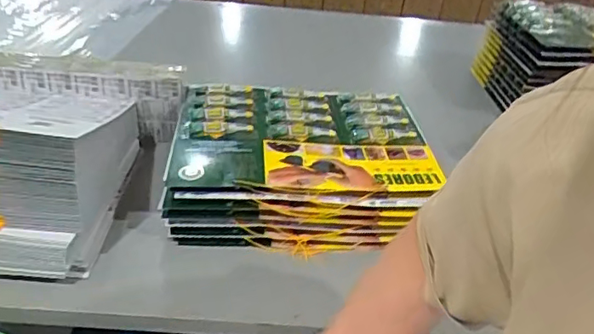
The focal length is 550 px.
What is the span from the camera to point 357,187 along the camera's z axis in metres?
0.695

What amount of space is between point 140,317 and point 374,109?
49.4 centimetres

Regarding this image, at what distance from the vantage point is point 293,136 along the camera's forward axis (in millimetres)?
787

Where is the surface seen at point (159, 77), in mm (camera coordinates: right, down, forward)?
(-225, -147, 906)

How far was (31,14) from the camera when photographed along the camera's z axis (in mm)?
1910

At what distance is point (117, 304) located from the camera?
0.592 meters

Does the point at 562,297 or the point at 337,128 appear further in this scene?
the point at 337,128

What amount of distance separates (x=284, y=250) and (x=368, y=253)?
107mm

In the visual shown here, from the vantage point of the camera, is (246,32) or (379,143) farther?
(246,32)

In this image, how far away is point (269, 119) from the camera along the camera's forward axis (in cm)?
83.3

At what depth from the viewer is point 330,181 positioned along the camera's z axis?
69.4 cm

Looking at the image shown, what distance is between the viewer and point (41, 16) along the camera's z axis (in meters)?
1.919

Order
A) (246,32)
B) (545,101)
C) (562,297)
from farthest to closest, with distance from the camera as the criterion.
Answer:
(246,32)
(545,101)
(562,297)

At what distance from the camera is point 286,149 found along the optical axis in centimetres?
75.9

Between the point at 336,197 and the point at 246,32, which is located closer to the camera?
the point at 336,197

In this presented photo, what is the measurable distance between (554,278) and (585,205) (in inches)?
1.44

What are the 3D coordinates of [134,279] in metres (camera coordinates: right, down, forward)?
(-0.185, 0.127, 0.630)

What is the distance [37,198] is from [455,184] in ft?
1.503

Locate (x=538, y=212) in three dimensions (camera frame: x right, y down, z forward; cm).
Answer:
(11.1, 2.1, 25.5)

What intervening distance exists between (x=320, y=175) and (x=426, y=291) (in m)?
0.288

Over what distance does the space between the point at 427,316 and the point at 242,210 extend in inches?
11.78

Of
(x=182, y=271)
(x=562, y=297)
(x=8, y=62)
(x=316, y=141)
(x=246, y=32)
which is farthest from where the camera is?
(x=246, y=32)

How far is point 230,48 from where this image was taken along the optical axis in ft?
7.058
